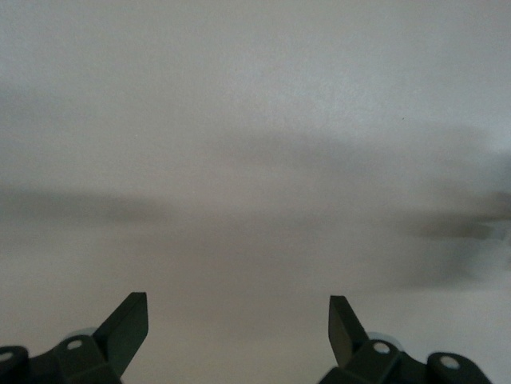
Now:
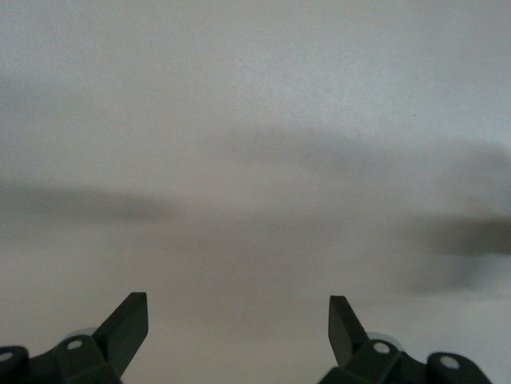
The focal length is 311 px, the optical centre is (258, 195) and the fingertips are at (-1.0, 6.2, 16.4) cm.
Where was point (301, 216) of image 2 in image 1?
[297, 216]
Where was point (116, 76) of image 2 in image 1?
[118, 87]
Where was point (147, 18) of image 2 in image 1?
[147, 31]
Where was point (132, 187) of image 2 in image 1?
[132, 191]
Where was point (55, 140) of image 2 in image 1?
[60, 148]
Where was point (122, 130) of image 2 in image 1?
[124, 138]
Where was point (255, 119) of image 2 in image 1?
[251, 125]
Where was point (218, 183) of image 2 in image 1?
[216, 186]
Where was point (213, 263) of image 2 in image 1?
[212, 263]
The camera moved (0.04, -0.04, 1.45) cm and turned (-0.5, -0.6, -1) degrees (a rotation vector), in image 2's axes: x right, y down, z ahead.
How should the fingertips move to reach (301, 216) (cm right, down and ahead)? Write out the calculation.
Match in image 1: (297, 216)
Lens distortion: small
Without the rotation = (297, 216) rotated by (0.5, 0.6, 1) degrees = (300, 214)
Parallax in y = 214 - 216 = -2 px, too small to triangulate
Depth by eye ≈ 36.0 cm
Right of the camera = (x - centre x) * depth / focal length = (301 - 258) * 36.0 / 311 = 5.0 cm
Down from the camera = (y - centre y) * depth / focal length = (216 - 195) * 36.0 / 311 = 2.4 cm
Offset = (right, down, depth) - fingertips = (5.0, 2.4, 36.0) - (-1.0, 6.2, 16.4) = (6.0, -3.8, 19.6) cm
Between the fingers? no
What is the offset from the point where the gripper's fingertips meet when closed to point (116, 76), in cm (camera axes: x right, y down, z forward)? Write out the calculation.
Match in image 1: (118, 87)
Lens distortion: small
Without the rotation = (118, 87) rotated by (0.5, 0.6, 1) degrees = (123, 82)
Parallax in x = 123 - 116 = 7 px, too small to triangulate
Depth by eye ≈ 26.5 cm
Right of the camera ≈ -12.2 cm
Down from the camera ≈ -10.3 cm
Offset = (right, down, depth) - fingertips = (-12.2, -10.3, 26.5) - (-1.0, 6.2, 16.4) = (-11.2, -16.5, 10.1) cm
Between the fingers? no
